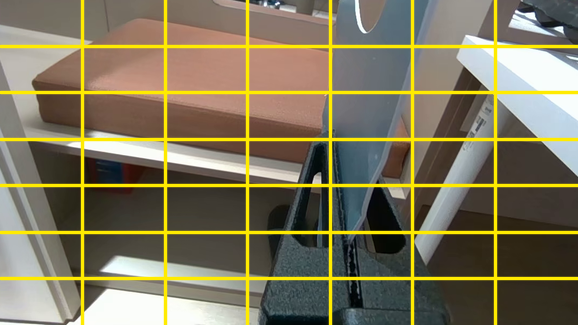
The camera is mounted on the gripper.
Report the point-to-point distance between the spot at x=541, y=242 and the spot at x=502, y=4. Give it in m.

roughly 1.072 m

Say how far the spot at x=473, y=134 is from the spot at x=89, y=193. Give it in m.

The distance is about 0.956 m.

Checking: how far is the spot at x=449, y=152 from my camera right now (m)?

Close to 0.546 m.

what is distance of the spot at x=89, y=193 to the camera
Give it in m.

It's 0.964 m away.

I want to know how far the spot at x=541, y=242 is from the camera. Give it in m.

Looks like 1.152 m.

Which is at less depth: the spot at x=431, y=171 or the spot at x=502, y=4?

Closer: the spot at x=502, y=4

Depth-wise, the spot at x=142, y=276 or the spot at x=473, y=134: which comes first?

The spot at x=473, y=134, it seems.

